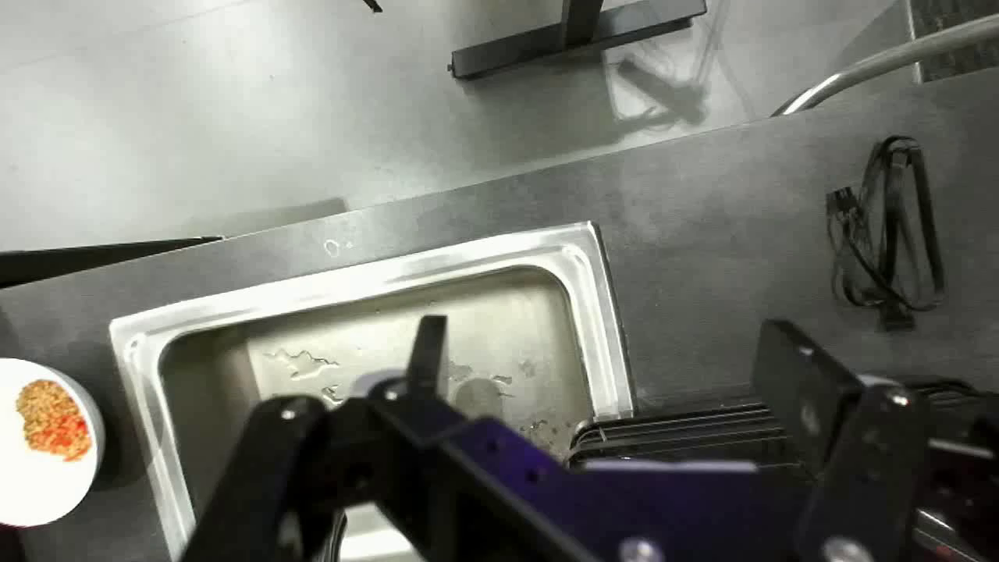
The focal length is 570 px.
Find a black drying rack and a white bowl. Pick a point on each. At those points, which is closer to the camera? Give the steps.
Black drying rack: at (686, 430), depth: about 55.9 cm
White bowl: at (24, 467), depth: about 66.5 cm
Depths: 55.9 < 66.5
Closer: black drying rack
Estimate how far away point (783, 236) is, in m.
0.569
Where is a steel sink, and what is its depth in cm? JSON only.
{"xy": [351, 289], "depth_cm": 60.9}
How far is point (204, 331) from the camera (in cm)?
67.8
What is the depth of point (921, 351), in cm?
57.4
